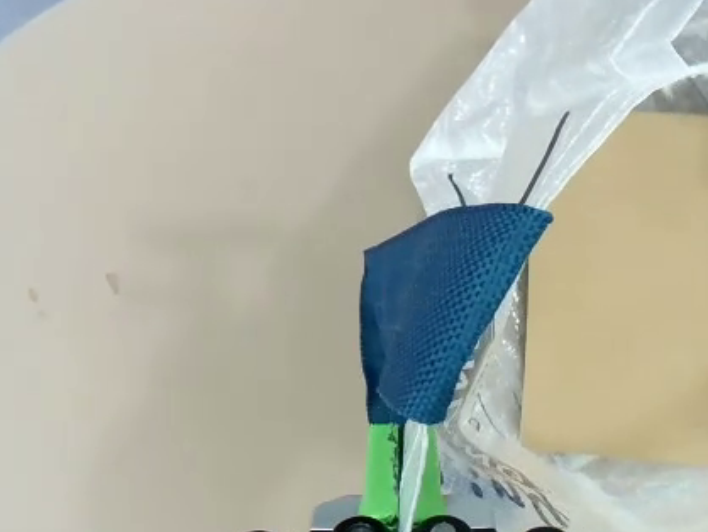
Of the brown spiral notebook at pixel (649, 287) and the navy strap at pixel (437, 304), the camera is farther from the brown spiral notebook.
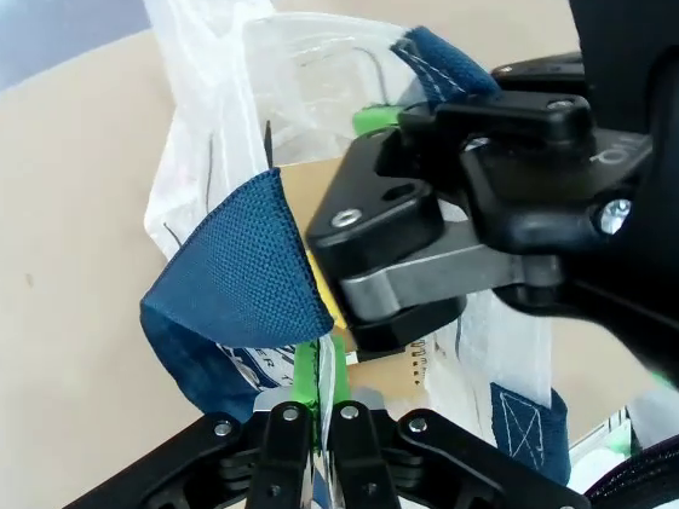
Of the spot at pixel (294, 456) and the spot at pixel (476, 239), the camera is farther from the spot at pixel (294, 456).
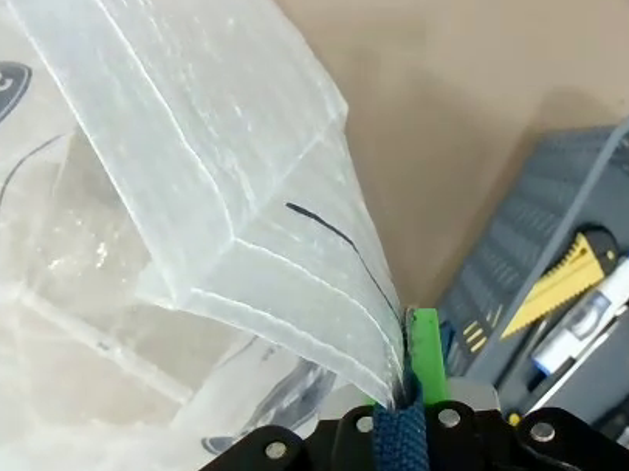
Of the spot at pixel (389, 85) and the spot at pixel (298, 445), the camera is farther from the spot at pixel (389, 85).
